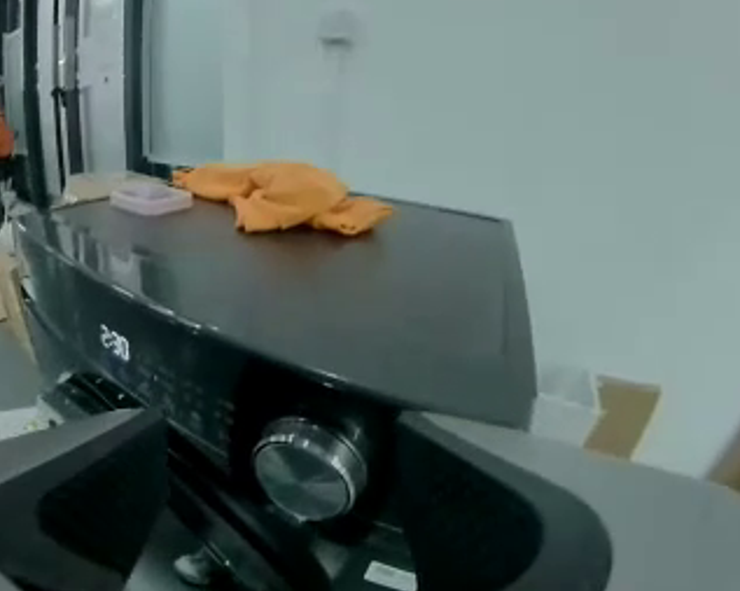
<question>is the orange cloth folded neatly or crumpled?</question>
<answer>crumpled in a heap</answer>
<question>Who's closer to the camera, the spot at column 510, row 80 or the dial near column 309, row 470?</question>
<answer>dial near column 309, row 470</answer>
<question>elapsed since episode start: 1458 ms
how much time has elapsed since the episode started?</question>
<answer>1458 ms</answer>
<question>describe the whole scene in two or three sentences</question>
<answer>A dark appliance with a round silver knob and a lit display stands by a pale wall, with the gripper's two dark fingers in the foreground. An orange cloth and a small pale pink plastic container sit on top of it. Some cardboard is visible off to the right, and there is a dark-framed glass panel at the back left.</answer>
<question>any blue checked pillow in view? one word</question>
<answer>No</answer>
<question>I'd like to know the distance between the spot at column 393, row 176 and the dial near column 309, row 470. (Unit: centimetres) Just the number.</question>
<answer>82.3</answer>
